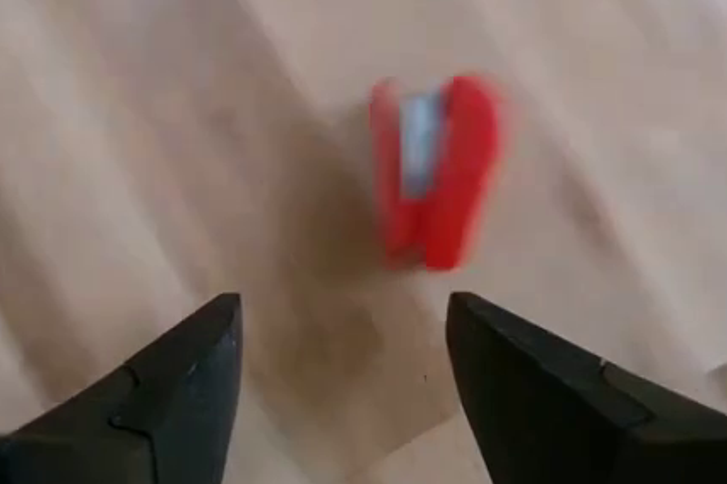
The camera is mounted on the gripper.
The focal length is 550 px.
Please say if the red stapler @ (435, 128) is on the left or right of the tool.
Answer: right
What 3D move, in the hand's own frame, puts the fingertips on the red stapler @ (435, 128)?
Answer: right: 0.015 meters, then up: 0.035 meters, then forward: 0.010 meters
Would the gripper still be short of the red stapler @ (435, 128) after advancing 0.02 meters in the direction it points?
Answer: no
